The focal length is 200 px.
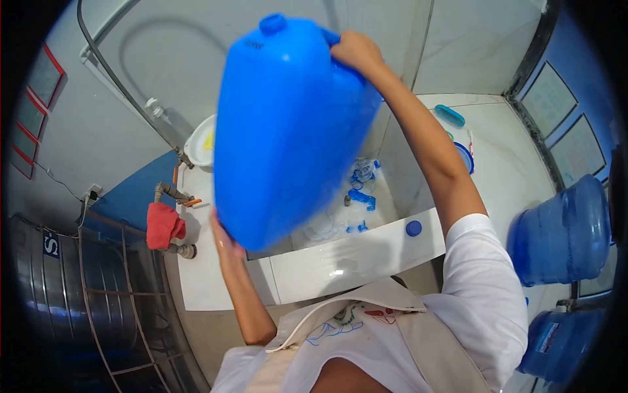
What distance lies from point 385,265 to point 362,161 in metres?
0.615

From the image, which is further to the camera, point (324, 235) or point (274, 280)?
point (324, 235)

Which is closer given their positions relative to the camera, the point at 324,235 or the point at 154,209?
the point at 154,209

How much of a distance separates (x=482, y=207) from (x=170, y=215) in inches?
24.62

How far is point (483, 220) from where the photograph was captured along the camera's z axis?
6.61 inches

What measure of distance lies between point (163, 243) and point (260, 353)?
13.64 inches

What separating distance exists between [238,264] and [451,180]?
40.3cm

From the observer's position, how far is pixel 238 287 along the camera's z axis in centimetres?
34.8

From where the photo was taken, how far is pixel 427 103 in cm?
60.4

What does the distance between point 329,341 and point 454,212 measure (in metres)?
0.220

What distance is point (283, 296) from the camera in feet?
1.496

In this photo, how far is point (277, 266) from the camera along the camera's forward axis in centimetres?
48.1

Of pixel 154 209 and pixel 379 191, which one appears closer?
pixel 154 209

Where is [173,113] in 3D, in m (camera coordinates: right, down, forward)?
(-0.510, -0.290, 0.526)

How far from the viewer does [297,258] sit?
48.0 cm

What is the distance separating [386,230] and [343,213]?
43.0 centimetres

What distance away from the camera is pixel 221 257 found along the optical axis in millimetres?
357

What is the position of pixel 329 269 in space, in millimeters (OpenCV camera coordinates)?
(25, 176, 461)

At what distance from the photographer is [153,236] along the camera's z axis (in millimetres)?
357

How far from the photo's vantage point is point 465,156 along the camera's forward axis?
0.516 m

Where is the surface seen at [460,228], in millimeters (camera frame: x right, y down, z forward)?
(158, 36, 183)
